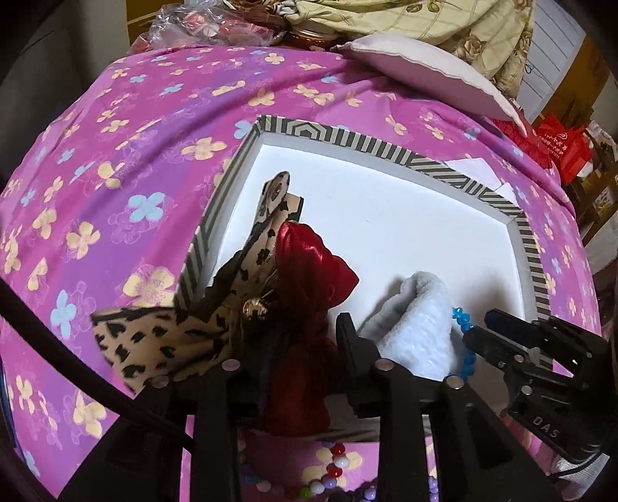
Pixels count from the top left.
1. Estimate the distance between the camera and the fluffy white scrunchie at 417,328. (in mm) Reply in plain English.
108 millimeters, roughly.
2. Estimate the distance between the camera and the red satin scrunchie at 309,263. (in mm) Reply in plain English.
106 millimeters, roughly.
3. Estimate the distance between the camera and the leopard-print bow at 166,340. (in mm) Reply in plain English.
84 millimeters, roughly.
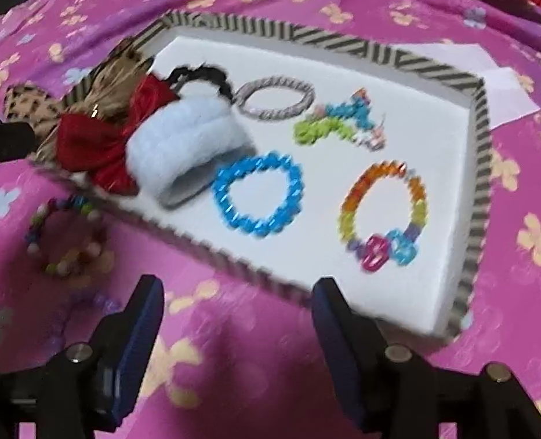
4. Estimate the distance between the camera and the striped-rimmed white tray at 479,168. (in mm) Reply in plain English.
215 millimeters, roughly.
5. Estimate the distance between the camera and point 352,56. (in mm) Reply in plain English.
294 millimeters, roughly.
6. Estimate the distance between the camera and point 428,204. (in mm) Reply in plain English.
228 millimeters, roughly.
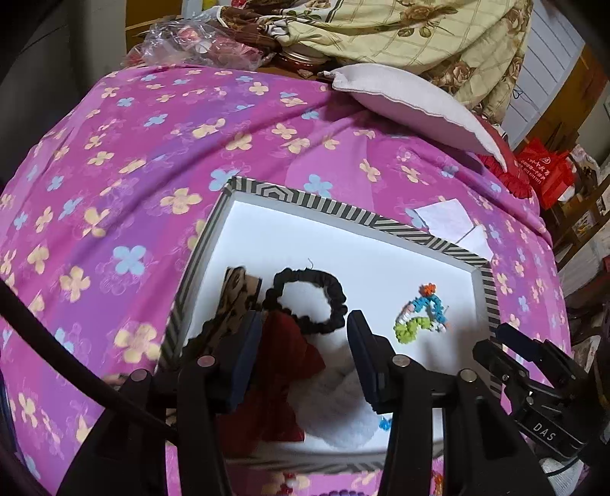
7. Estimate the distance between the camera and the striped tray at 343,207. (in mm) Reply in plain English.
222 millimeters, roughly.
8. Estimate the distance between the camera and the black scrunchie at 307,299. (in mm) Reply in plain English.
206 millimeters, roughly.
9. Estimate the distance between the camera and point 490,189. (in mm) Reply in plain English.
383 millimeters, roughly.
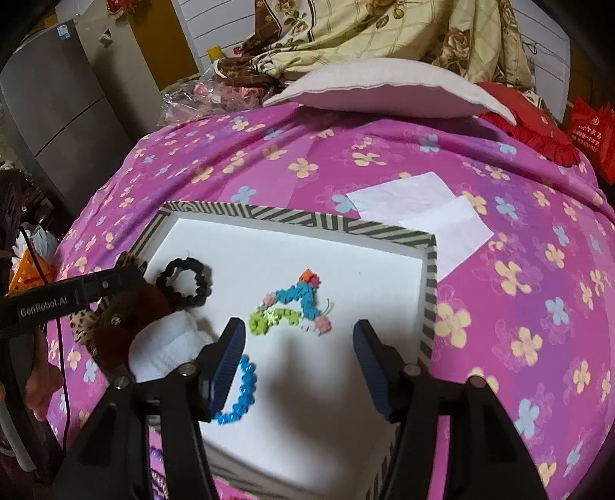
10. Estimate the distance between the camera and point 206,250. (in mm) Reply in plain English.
264 millimeters, roughly.
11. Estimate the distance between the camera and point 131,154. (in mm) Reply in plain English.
554 millimeters, roughly.
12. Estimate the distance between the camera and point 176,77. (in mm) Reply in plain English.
853 millimeters, roughly.
